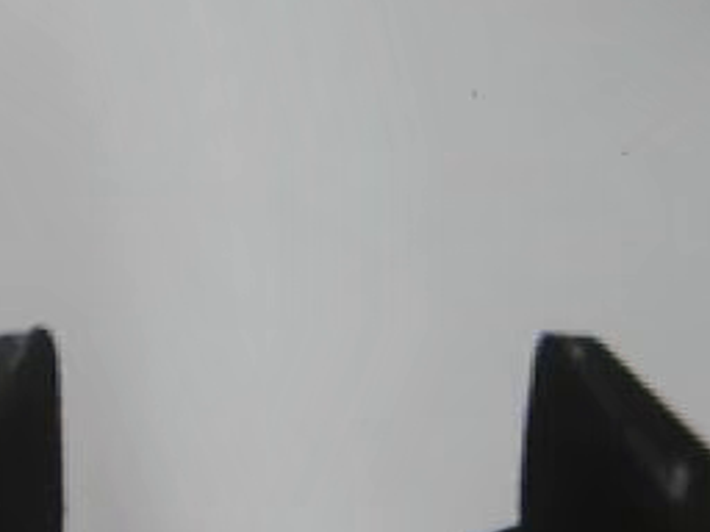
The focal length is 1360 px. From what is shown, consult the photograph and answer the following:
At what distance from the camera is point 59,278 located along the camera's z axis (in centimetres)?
34.3

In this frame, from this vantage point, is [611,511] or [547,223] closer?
[611,511]

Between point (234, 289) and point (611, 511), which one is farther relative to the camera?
point (234, 289)

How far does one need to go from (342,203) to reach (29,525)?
257 millimetres

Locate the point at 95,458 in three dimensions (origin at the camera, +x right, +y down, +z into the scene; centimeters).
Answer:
(-6.2, 4.6, 33.4)

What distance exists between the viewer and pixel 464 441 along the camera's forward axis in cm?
35.0

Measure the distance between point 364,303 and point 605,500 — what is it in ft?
0.838

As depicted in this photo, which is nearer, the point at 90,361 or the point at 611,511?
the point at 611,511

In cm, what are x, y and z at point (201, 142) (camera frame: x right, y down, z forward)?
(-4.1, -3.2, 35.9)

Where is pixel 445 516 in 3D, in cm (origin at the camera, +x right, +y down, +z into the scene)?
(2.1, 6.0, 34.5)

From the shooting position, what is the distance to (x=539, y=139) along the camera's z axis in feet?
1.219

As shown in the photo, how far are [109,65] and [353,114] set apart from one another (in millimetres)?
67

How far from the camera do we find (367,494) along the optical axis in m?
0.343

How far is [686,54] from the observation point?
386 millimetres

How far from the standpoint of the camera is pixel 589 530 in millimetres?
104

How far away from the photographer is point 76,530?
1.079 feet

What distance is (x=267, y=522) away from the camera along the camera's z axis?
0.337 m

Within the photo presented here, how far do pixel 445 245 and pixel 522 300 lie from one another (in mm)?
24

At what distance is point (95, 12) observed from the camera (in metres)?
0.364

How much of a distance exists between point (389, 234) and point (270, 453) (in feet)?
0.210

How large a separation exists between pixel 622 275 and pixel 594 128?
41mm
